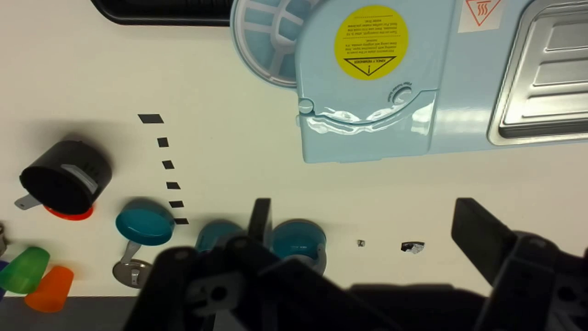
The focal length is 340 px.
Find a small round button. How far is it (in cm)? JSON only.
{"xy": [403, 95], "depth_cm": 32.8}
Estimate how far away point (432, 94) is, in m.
0.33
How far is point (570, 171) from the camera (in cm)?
65.3
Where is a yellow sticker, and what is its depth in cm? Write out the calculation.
Position in the image: (371, 42)
Endpoints: (334, 42), (408, 42)
Size in the image = 408 − 334 = 74 px
True size ≈ 6.5 cm
Depth = focal length × true size / size in the image = 340 × 6.5 / 74 = 29.9 cm
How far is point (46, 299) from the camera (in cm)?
79.0
